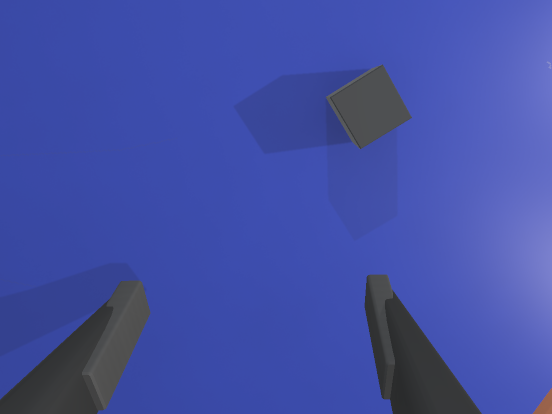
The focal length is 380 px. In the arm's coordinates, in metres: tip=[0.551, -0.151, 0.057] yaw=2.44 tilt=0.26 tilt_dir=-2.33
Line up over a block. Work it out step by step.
Block: pixel (369, 106)
Spot straight below the gripper: (270, 233)
Offset right in the image ~ 0.044 m
Offset up in the image ~ 0.063 m
Image right, in the arm's axes = (cos(yaw), sin(yaw)) = (cos(2.44), sin(2.44)) = (-0.764, 0.645)
Image up, in the arm's axes = (-sin(yaw), cos(yaw)) = (-0.645, -0.764)
Move = offset right * image right + offset up * image up = 0.044 * (-0.764, 0.645) + 0.063 * (-0.645, -0.764) = (-0.074, -0.020) m
Goal = tip + move = (0.551, -0.151) + (-0.074, -0.020) = (0.477, -0.171) m
Distance to move = sqrt((-0.074)**2 + (-0.020)**2) = 0.077 m
Lined up before the move (within 0.02 m)? 0.077 >= 0.02, so no
